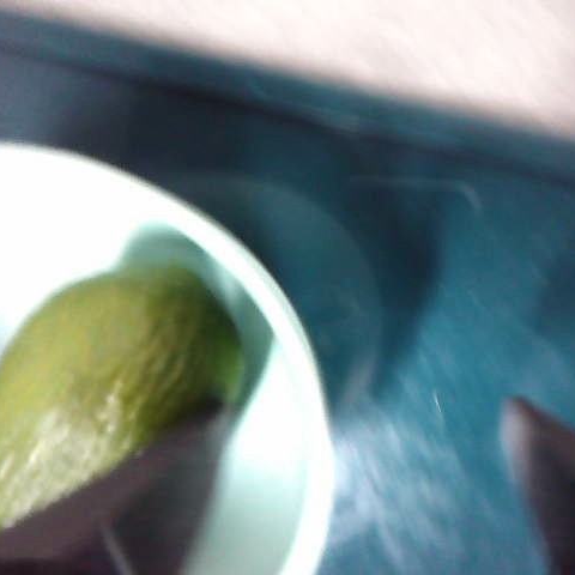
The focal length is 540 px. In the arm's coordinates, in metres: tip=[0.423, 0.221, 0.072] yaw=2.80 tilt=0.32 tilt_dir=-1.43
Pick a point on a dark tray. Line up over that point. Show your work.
Dark tray: at (464, 262)
Where the gripper would land: (388, 379)
Offset right in the picture: about 0.020 m
Offset up in the picture: about 0.034 m
Picture right, in the arm's axes = (cos(yaw), sin(yaw)) = (cos(2.80), sin(2.80)) = (-0.942, 0.335)
Picture up, in the arm's axes = (-sin(yaw), cos(yaw)) = (-0.335, -0.942)
Move = offset right * picture right + offset up * picture up = 0.020 * (-0.942, 0.335) + 0.034 * (-0.335, -0.942) = (-0.030, -0.025) m
New position = tip + move = (0.423, 0.221) + (-0.030, -0.025) = (0.393, 0.196) m
Length of the move = sqrt((-0.030)^2 + (-0.025)^2) = 0.039 m
Already lined up (within 0.02 m)? 0.039 >= 0.02, so no
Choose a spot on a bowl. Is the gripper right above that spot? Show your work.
Bowl: at (62, 215)
Where the gripper would land: (388, 379)
Offset right in the picture: about -0.078 m
Offset up in the picture: about 0.046 m
Picture right, in the arm's axes = (cos(yaw), sin(yaw)) = (cos(2.80), sin(2.80)) = (-0.942, 0.335)
Picture up, in the arm's axes = (-sin(yaw), cos(yaw)) = (-0.335, -0.942)
Move = offset right * picture right + offset up * picture up = -0.078 * (-0.942, 0.335) + 0.046 * (-0.335, -0.942) = (0.058, -0.069) m
New position = tip + move = (0.423, 0.221) + (0.058, -0.069) = (0.481, 0.152) m
Length of the move = sqrt(0.058^2 + (-0.069)^2) = 0.090 m
Lined up (within 0.02 m)? 0.090 >= 0.02, so no
